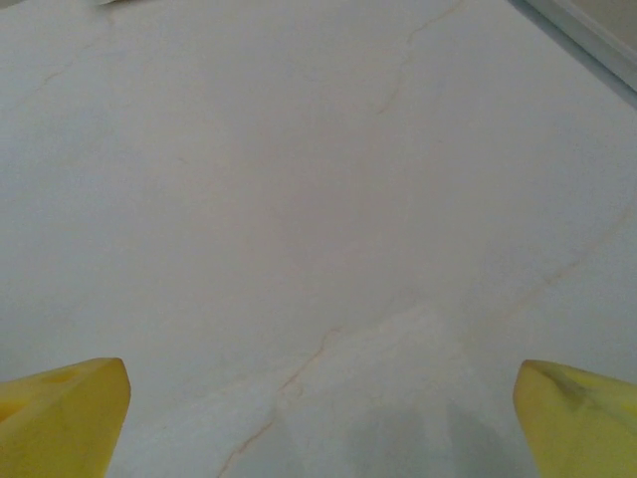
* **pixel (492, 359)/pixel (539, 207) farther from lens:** Pixel (539, 207)
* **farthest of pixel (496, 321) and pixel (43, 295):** Pixel (43, 295)
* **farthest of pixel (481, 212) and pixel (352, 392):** Pixel (481, 212)
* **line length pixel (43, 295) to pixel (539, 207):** 0.24 meters
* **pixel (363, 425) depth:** 0.14 meters
